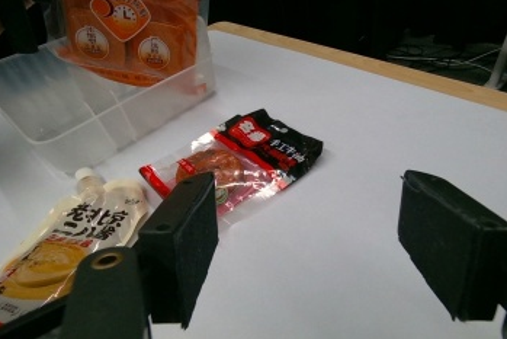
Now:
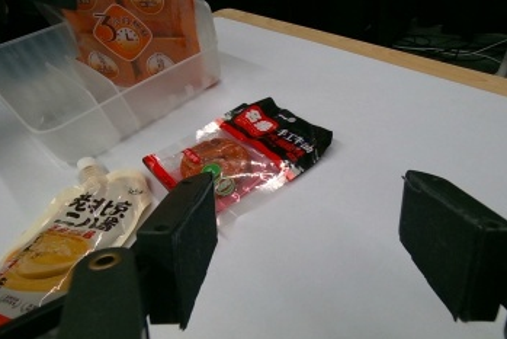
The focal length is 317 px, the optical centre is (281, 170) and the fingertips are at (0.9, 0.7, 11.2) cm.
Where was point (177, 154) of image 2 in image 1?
[173, 165]
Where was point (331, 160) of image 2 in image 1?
[322, 169]
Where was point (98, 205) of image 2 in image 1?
[95, 215]
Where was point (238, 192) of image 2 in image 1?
[232, 201]
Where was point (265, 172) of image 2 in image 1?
[257, 181]
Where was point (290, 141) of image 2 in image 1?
[282, 151]
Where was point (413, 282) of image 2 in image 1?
[408, 285]
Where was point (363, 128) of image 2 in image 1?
[353, 138]
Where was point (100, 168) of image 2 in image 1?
[98, 178]
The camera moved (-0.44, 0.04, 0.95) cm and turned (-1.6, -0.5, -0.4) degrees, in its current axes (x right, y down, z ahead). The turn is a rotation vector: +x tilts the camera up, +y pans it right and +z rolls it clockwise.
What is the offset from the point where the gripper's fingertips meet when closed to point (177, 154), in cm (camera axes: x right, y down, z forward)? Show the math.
Same point in image 1: (173, 165)
Lens distortion: small
With the camera's turn undone = (173, 165) rotated by (1.6, 0.5, 0.4) degrees = (176, 155)
Parallax in x = 176 − 177 = -1 px, too small to triangulate
Depth by eye ≈ 29.1 cm
Right of the camera = (x − centre x) × depth ÷ focal length = (177 − 281) × 29.1 ÷ 317 = -9.5 cm
Down from the camera = (y − centre y) × depth ÷ focal length = (154 − 170) × 29.1 ÷ 317 = -1.5 cm
Offset = (right, down, depth) − fingertips = (-9.5, -1.5, 29.1) − (0.9, 0.7, 11.2) = (-10.4, -2.2, 17.9) cm
Is that point where the fingertips would close? no
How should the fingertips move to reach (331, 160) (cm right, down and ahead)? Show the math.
Same point in image 1: (322, 169)
Lens distortion: small
With the camera's turn undone = (322, 169) rotated by (1.6, 0.5, 0.4) degrees = (325, 160)
Parallax in x = 325 − 331 = -6 px, too small to triangulate
Depth by eye ≈ 29.4 cm
Right of the camera = (x − centre x) × depth ÷ focal length = (331 − 281) × 29.4 ÷ 317 = 4.6 cm
Down from the camera = (y − centre y) × depth ÷ focal length = (160 − 170) × 29.4 ÷ 317 = -0.9 cm
Offset = (right, down, depth) − fingertips = (4.6, -0.9, 29.4) − (0.9, 0.7, 11.2) = (3.7, -1.6, 18.2) cm
Is that point where the fingertips would close? no
